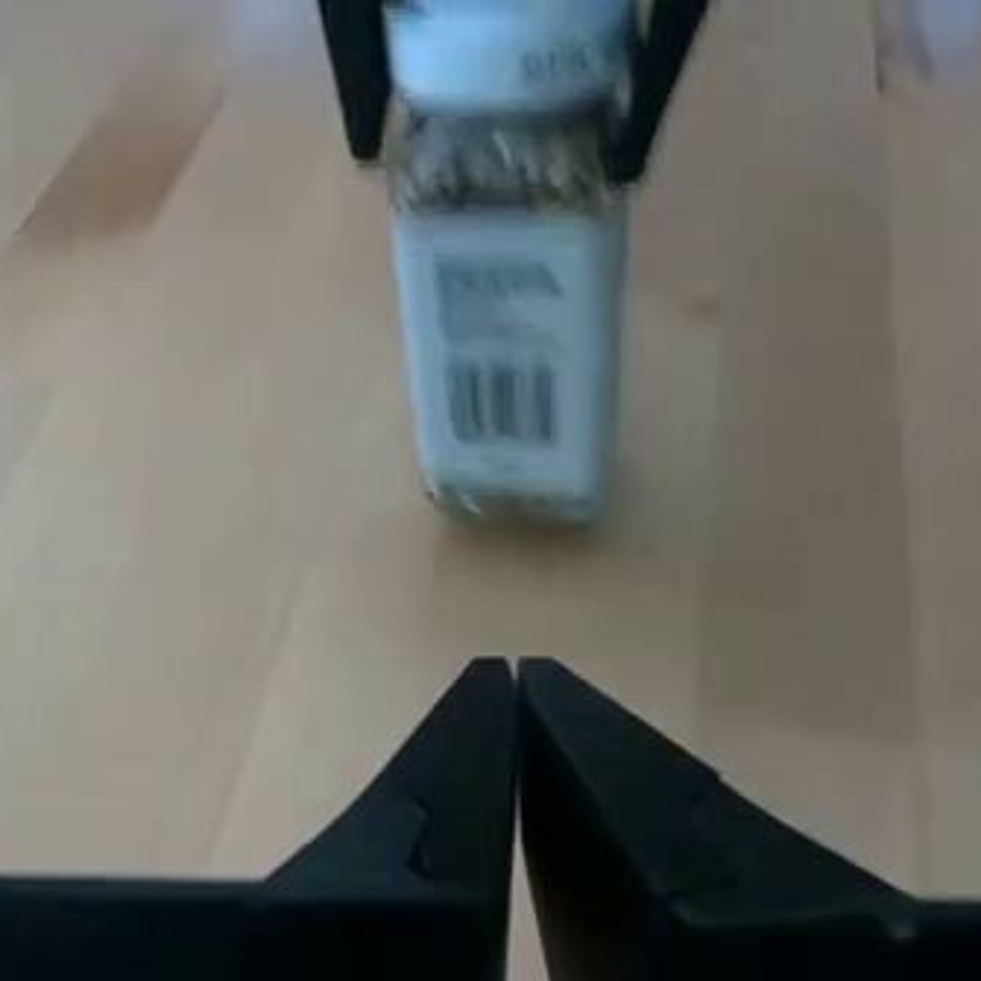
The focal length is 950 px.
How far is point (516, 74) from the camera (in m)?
0.152
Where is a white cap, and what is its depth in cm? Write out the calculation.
Pixel: (487, 54)
Opposite edges: (390, 54), (628, 54)
Apparent span = 628 - 390 = 238 px
Real span ≈ 3.9 cm
Distance = focal length × real span / apparent span = 950 × 3.9 / 238 = 15.6 cm
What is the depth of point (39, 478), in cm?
26.3
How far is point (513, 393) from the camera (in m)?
0.199
